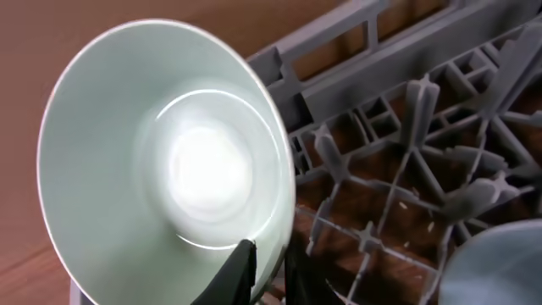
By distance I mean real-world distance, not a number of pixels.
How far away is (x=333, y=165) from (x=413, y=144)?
0.060 meters

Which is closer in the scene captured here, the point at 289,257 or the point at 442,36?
the point at 289,257

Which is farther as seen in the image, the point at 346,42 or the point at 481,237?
the point at 346,42

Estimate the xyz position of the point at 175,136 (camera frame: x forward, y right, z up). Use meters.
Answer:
(0.145, -0.049, 0.008)

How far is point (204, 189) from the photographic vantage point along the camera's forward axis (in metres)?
0.147

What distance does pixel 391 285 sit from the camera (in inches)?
7.04

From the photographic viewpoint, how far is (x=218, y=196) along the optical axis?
0.145 meters

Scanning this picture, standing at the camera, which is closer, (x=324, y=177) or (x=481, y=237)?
(x=481, y=237)

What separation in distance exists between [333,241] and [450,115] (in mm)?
121

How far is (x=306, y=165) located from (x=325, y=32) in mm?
103

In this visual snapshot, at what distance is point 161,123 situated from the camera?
144 mm

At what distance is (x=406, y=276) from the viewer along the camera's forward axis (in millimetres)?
178

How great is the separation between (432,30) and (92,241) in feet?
0.737

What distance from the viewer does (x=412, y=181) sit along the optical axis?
190mm

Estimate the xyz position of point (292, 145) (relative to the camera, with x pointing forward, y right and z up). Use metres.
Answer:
(0.228, 0.020, 0.005)

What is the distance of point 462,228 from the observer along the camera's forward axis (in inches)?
6.50

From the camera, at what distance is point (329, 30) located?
0.511ft

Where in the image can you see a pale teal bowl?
(153, 144)
